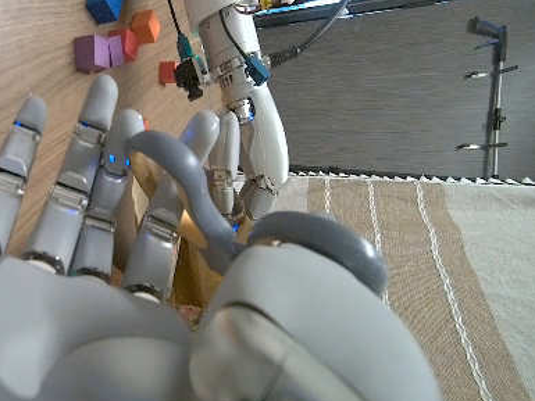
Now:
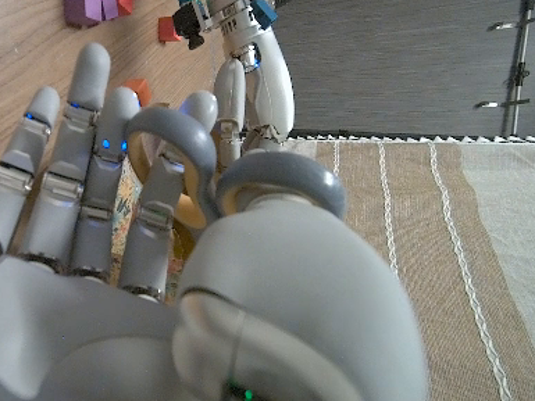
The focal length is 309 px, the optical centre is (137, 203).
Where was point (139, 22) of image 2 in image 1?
[142, 67]
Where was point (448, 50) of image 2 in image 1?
[428, 95]
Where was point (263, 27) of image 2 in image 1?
[257, 83]
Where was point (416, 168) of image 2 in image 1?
[403, 206]
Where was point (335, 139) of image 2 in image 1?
[326, 175]
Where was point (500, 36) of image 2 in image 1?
[477, 84]
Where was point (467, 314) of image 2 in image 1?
[458, 352]
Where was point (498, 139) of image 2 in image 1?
[479, 181]
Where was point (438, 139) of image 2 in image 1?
[423, 178]
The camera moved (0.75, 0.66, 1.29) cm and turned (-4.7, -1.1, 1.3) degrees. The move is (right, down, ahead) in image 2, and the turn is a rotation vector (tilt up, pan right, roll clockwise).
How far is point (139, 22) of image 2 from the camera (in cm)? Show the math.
Match in image 1: (142, 67)
Lens distortion: small, but non-square pixels can throw off triangulation
Estimated depth ≈ 41.3 cm
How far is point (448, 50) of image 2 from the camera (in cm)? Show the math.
Match in image 1: (428, 95)
Lens distortion: small, but non-square pixels can throw off triangulation
Estimated depth ≈ 141.6 cm
